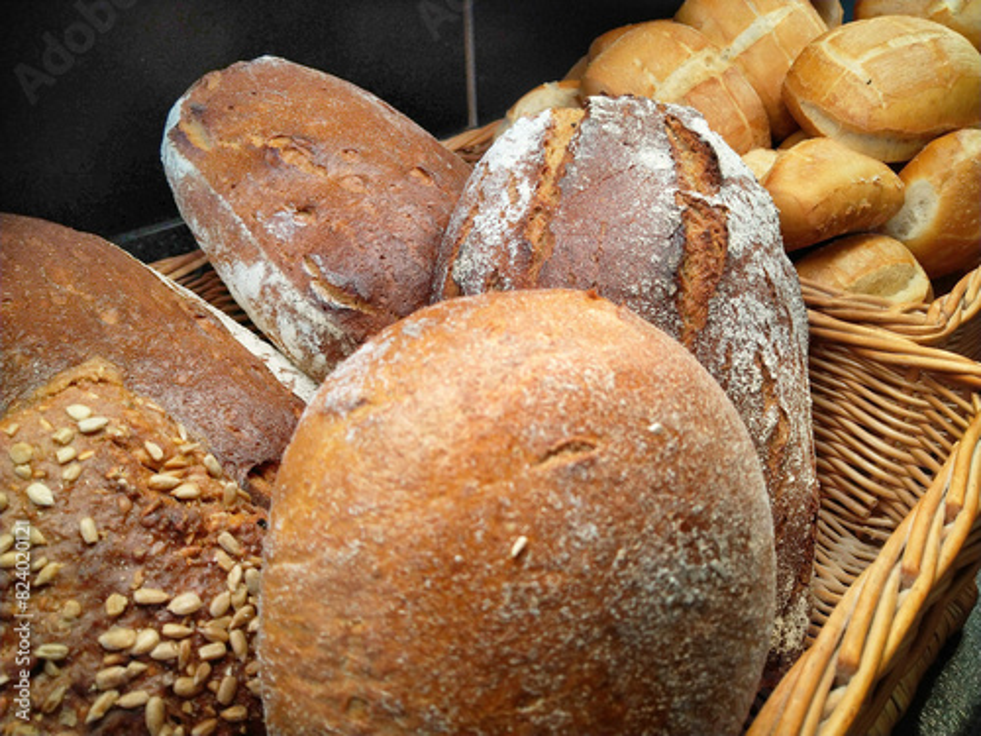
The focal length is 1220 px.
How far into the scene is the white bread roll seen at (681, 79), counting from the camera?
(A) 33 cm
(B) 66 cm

B

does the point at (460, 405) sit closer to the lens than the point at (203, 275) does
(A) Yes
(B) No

A

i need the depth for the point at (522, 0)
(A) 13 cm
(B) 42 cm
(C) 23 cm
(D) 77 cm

D

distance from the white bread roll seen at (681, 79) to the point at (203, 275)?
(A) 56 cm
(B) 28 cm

B

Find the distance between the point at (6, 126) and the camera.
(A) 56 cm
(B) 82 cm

A

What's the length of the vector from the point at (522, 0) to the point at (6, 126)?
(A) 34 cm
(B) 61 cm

A

